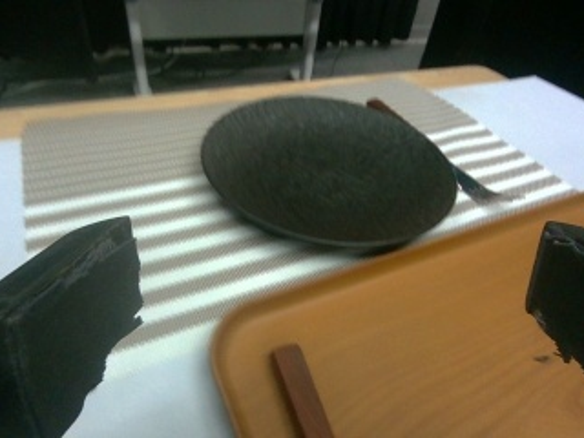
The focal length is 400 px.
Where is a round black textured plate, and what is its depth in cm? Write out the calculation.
Location: (331, 174)
Edge pixels: (201, 150), (455, 192)
Size in pixels = √((455 − 201)² + (192 − 150)²) = 257 px
Physical size ≈ 20.1 cm
Distance = focal length × physical size / size in pixels = 400 × 20.1 / 257 = 31.3 cm
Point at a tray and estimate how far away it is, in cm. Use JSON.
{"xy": [433, 360], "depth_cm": 22.1}
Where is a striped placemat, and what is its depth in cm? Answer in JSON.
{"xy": [112, 165], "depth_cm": 32.2}
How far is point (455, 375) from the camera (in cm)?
21.6
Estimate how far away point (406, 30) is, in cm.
244.2
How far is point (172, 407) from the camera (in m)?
0.189
